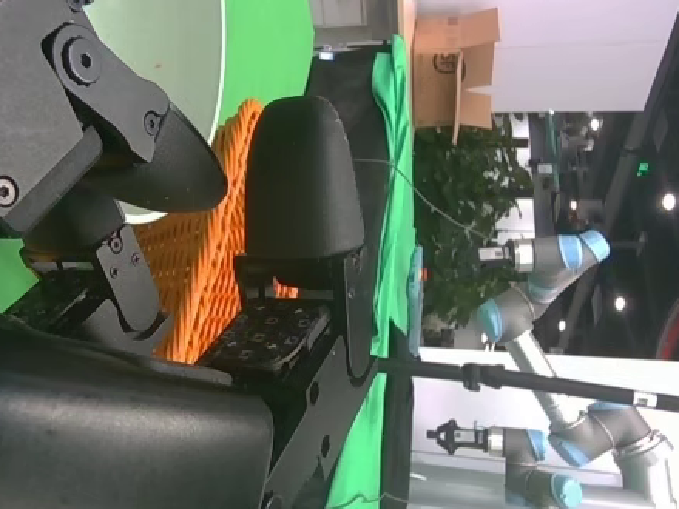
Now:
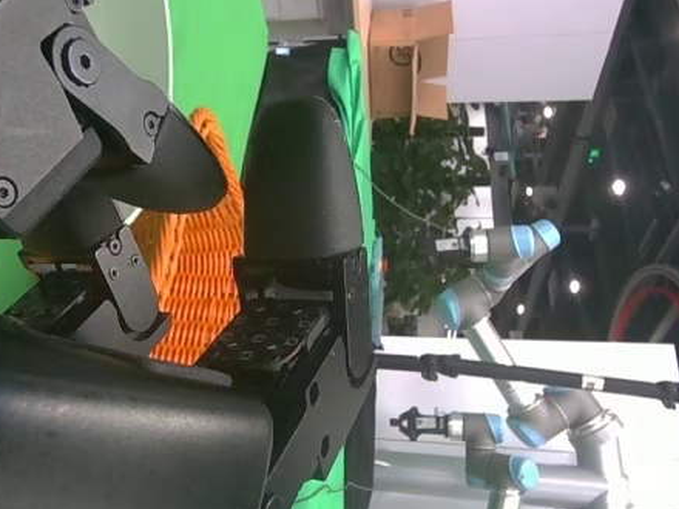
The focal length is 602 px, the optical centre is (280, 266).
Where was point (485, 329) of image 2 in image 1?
[527, 342]
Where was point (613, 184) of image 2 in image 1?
[663, 198]
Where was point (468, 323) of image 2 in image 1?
[509, 335]
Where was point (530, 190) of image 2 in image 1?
[574, 204]
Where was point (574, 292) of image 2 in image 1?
[620, 309]
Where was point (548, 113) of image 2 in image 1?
[595, 125]
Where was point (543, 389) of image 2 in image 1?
[589, 406]
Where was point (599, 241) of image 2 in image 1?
[647, 257]
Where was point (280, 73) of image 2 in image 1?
[324, 77]
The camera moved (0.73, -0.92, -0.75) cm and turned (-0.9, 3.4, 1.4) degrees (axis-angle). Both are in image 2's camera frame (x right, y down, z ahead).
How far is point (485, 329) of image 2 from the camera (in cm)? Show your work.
In image 1: (527, 342)
Lens distortion: small
Corrected for the turn = (527, 342) rotated by (0.9, -3.4, -1.4) degrees = (487, 325)
Shift in y = 325 - 329 = -4 px, too small to triangulate
Depth by eye: about 168.1 cm
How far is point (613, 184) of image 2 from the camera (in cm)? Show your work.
In image 1: (663, 198)
Lens distortion: small
Corrected for the turn = (663, 198) rotated by (0.9, -3.4, -1.4) degrees = (613, 182)
Shift in y = 182 - 184 = -2 px, too small to triangulate
Depth by eye: about 528.5 cm
